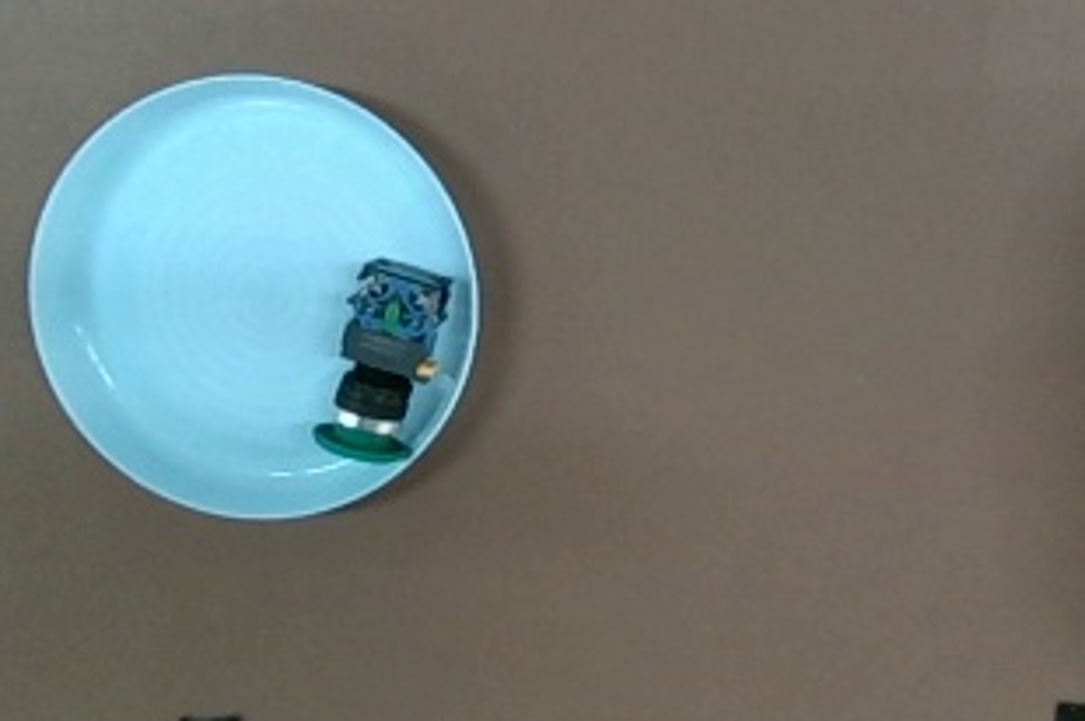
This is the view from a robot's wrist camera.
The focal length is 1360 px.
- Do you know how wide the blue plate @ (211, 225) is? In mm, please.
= 184
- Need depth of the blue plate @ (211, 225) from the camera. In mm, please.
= 565
